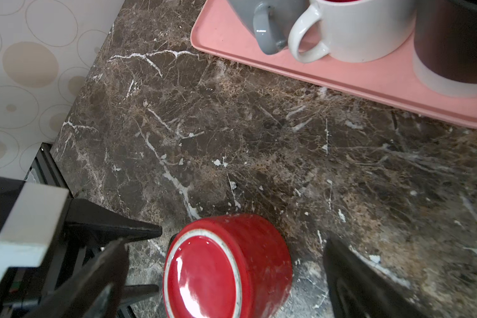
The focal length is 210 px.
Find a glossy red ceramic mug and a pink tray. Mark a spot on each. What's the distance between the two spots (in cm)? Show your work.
Glossy red ceramic mug: at (228, 267), depth ≈ 14.5 cm
Pink tray: at (382, 81), depth ≈ 20.1 cm
Difference in the image plane ≈ 19.7 cm
Depth difference = 20.1 - 14.5 = 5.6 cm
Straight-line distance = √(difference in the image plane² + depth difference²) = √(19.7² + 5.6²) = 20.5 cm
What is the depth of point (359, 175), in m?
0.19
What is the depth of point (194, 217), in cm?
27.1
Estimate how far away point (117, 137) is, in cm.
41.2
